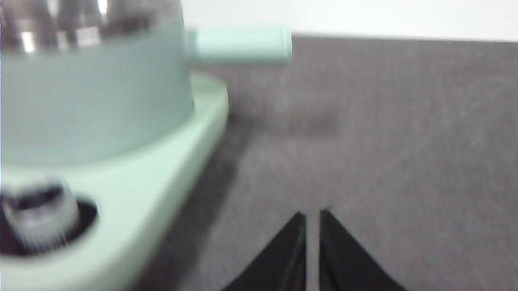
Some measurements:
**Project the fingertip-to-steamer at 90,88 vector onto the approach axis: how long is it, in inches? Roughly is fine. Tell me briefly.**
Looks like 6 in.

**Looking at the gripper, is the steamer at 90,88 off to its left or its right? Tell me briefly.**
For the steamer at 90,88, it's left.

